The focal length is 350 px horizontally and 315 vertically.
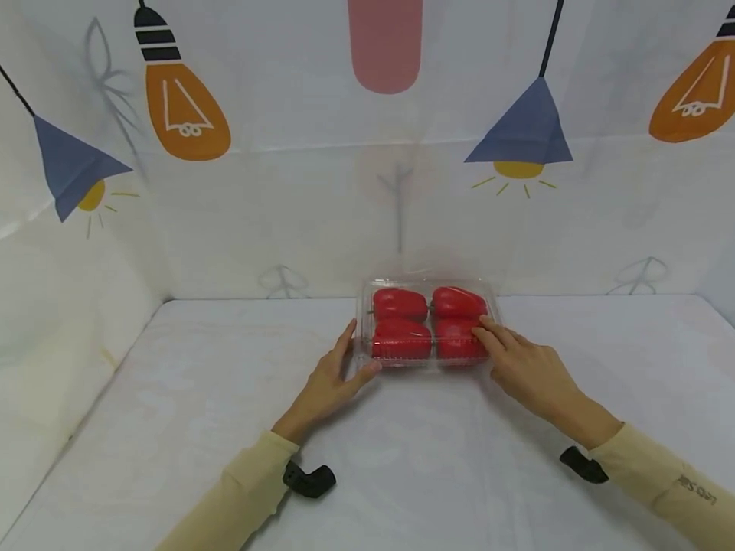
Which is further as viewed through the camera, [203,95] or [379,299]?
[379,299]

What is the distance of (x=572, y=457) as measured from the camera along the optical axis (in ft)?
1.313

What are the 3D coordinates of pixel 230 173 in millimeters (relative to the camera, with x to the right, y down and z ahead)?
(-189, -156, 491)

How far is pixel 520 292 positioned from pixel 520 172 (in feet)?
0.832

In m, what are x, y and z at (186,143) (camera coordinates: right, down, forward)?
(-0.229, -0.186, 0.453)

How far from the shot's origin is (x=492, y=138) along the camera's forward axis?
446 mm

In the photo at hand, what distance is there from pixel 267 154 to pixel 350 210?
0.469ft

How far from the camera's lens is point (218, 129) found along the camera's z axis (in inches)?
17.35

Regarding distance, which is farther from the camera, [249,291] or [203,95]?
[249,291]

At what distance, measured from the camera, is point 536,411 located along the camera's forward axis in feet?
1.255

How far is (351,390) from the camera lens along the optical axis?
468 mm

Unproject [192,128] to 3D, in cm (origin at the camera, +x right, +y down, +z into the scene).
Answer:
(-21.5, -20.2, 43.9)

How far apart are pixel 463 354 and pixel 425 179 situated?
28.7 cm

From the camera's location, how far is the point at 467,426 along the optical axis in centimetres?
46.1

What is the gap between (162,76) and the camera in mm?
406

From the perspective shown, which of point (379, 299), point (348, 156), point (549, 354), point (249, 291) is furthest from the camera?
point (249, 291)

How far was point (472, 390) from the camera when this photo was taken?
0.500 meters

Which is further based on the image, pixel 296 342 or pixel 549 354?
pixel 296 342

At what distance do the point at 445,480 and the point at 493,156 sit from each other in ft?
1.496

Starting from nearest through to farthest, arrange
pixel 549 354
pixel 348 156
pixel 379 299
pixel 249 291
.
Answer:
pixel 549 354 → pixel 348 156 → pixel 379 299 → pixel 249 291

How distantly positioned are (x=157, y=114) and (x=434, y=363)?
1.703ft

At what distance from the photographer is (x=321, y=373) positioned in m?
0.477

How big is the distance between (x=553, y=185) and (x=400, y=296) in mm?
287
